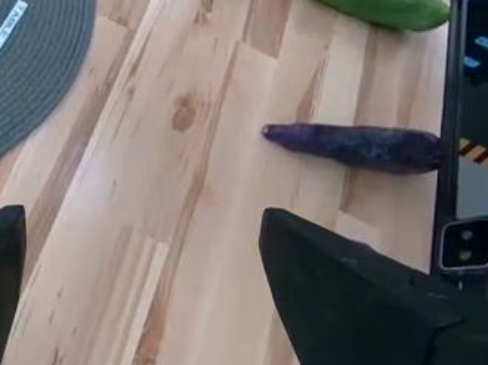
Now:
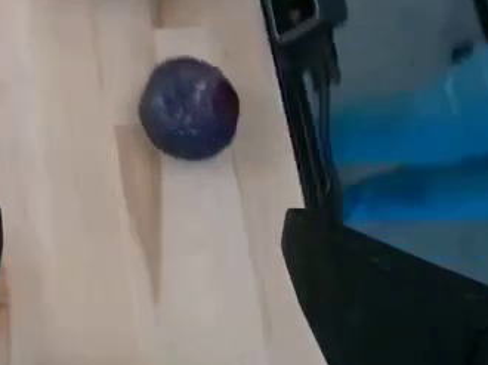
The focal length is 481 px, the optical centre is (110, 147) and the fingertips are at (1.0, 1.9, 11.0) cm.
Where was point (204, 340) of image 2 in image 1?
out of view
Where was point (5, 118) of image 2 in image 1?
[207, 223]
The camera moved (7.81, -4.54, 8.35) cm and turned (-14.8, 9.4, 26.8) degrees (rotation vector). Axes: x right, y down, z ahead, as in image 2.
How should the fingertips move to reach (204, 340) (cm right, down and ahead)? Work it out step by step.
In image 1: out of view, so can't triangulate
Depth ≈ 30.4 cm
Right of the camera = (x - centre x) * depth / focal length = (204 - 110) * 30.4 / 481 = 5.9 cm
Down from the camera = (y - centre y) * depth / focal length = (340 - 147) * 30.4 / 481 = 12.2 cm
Offset = (right, down, depth) - fingertips = (5.9, 12.2, 30.4) - (1.0, 1.9, 11.0) = (4.9, 10.3, 19.4) cm
Would closing now pinch that exact spot? no
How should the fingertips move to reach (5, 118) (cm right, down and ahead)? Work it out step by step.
In image 1: (207, 223)
Lens distortion: small
Corrected for the turn = (207, 223) rotated by (14.8, -9.4, -26.8) degrees = (124, 69)
Shift in x = 124 - 5 = 119 px
Pixels from centre = 124 - 110 = 14 px
Depth = (focal length * move right - pixels from centre * move ahead) / shift = (481 * 7.81 - 14 * 8.35) / 119 = (3756.61 - 116.9) / 119 = 3639.71 / 119 = 30.6 cm
Right of the camera = (x - centre x) * depth / focal length = (5 - 110) * 30.6 / 481 = -6.7 cm
Down from the camera = (y - centre y) * depth / focal length = (118 - 147) * 30.6 / 481 = -1.8 cm
Offset = (right, down, depth) - fingertips = (-6.7, -1.8, 30.6) - (1.0, 1.9, 11.0) = (-7.7, -3.7, 19.6) cm
Would closing now pinch that exact spot? no
